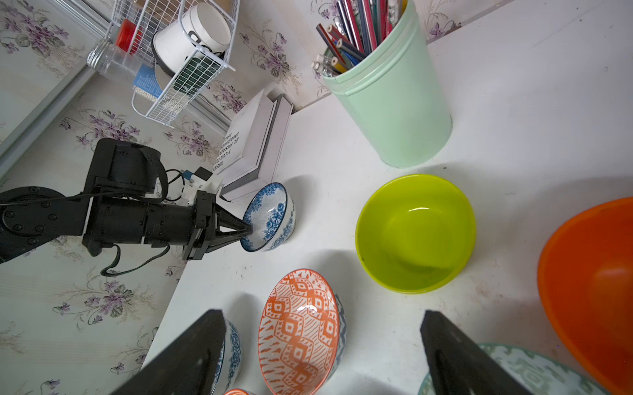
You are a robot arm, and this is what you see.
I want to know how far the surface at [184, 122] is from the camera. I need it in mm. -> Maybe 716 mm.
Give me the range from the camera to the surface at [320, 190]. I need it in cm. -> Approximately 39.5 cm.
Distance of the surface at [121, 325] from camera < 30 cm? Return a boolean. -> false
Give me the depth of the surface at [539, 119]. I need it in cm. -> Roughly 22.9 cm from the viewpoint.
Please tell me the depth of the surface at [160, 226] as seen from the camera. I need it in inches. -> 12.0 in or so.
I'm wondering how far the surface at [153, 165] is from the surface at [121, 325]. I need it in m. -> 0.480 m or so.
